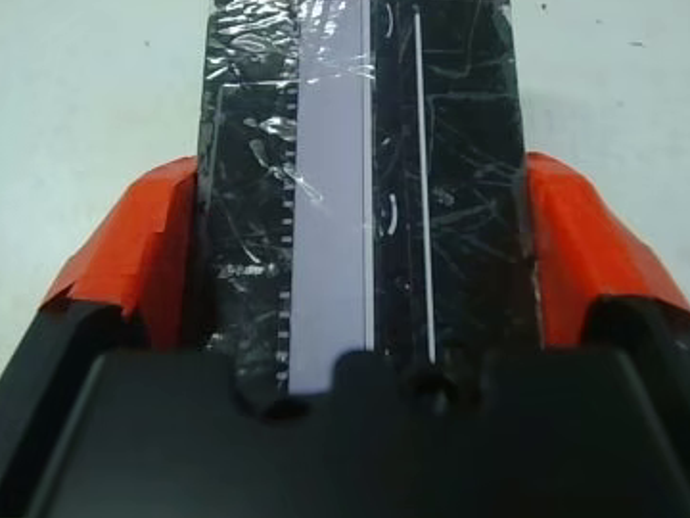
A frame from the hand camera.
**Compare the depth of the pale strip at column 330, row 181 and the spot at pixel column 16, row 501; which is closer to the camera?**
It's the spot at pixel column 16, row 501.

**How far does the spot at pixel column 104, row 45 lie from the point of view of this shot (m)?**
That's 0.168 metres.

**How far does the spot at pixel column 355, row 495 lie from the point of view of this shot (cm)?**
The depth is 4.9 centimetres.

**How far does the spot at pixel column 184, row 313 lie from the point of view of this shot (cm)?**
Around 10.0 centimetres.

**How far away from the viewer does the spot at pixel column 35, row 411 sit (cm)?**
It's about 6.7 centimetres away.

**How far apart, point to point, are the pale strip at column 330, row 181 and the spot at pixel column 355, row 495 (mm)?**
approx 65 millimetres

